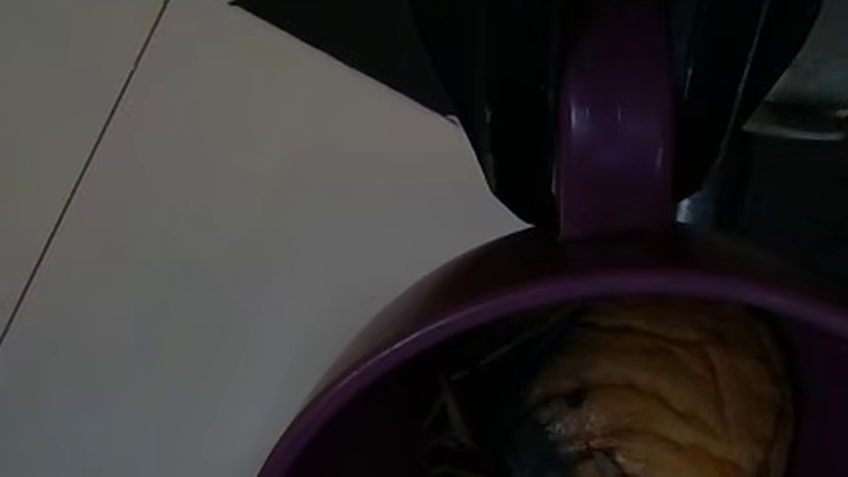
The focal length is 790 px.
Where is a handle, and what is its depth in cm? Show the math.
Position in the image: (617, 80)
Endpoints: (559, 114), (671, 114)
Size in the image = 671 − 559 = 112 px
Physical size ≈ 1.1 cm
Depth = focal length × physical size ÷ size in the image = 790 × 1.1 ÷ 112 = 7.8 cm
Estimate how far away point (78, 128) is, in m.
0.732
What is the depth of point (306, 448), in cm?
9.6
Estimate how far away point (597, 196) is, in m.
0.082
